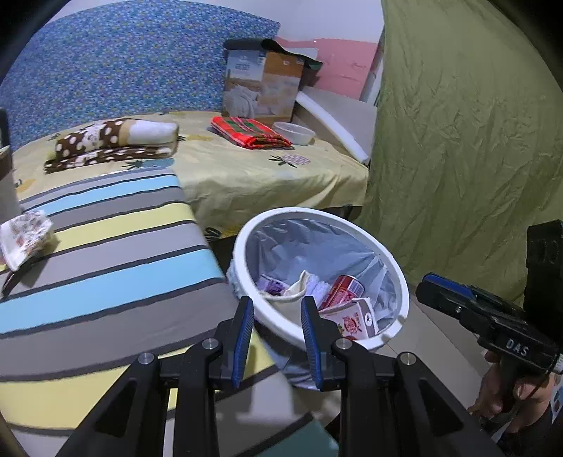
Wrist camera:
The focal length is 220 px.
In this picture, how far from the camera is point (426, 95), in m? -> ~0.637 m.
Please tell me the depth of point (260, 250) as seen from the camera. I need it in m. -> ~0.335 m.
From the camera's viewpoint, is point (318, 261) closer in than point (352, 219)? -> Yes.
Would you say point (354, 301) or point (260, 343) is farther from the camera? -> Point (354, 301).
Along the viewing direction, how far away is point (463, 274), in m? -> ~0.822 m.
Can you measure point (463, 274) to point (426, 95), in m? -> ~0.907 m.
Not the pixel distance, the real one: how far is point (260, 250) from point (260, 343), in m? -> ~0.177 m.
